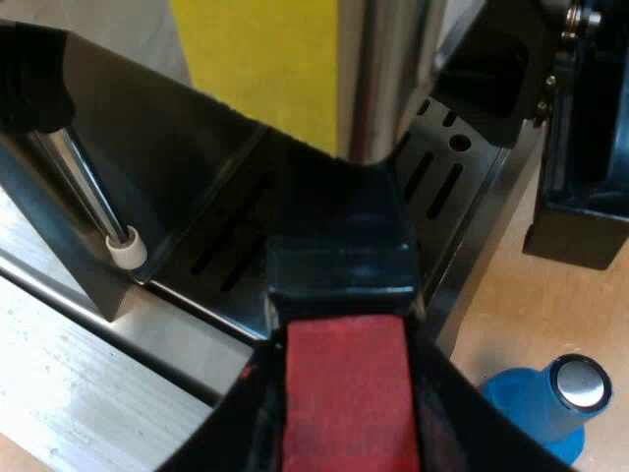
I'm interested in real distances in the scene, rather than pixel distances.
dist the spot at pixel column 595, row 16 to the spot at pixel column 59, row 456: 9in
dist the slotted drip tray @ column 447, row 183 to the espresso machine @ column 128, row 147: 6in
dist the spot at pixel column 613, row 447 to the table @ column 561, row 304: 3in
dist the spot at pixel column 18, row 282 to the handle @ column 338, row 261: 9in
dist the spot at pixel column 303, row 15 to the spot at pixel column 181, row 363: 8in
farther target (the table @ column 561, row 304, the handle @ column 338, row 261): the table
